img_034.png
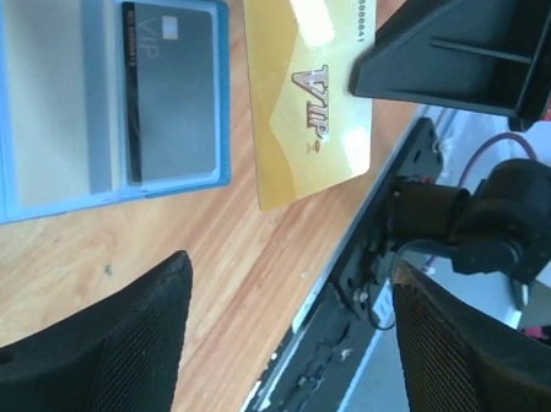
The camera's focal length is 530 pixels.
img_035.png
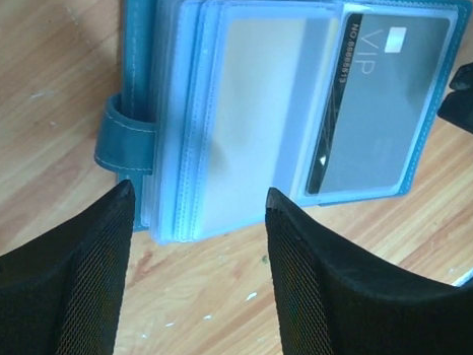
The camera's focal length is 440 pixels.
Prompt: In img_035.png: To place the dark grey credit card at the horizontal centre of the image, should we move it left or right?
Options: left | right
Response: left

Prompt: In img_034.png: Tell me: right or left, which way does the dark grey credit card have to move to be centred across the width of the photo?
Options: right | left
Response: right

